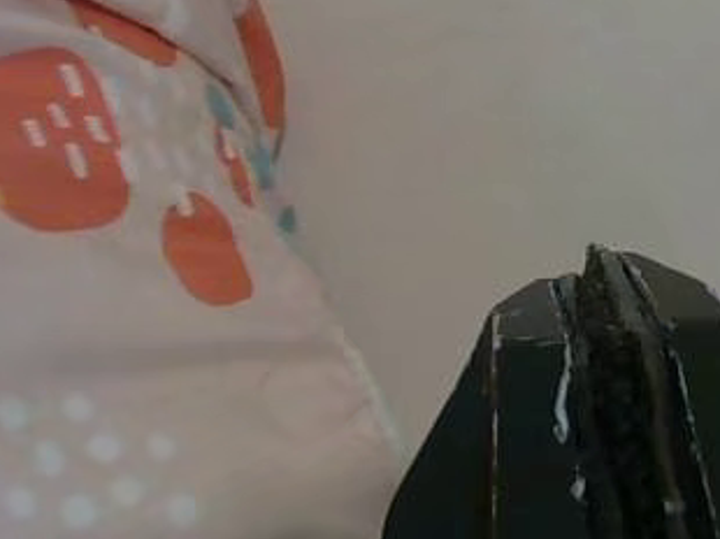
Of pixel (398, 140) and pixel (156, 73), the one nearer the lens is pixel (156, 73).
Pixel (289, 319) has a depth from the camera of 189 millimetres.
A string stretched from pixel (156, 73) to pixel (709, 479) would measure 150 millimetres.
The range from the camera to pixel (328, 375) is 188 millimetres.
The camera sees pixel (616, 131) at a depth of 229 millimetres.
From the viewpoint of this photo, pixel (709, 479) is 65 millimetres away.
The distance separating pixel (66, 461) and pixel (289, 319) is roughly 50 millimetres.
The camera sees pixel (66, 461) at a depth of 157 millimetres.
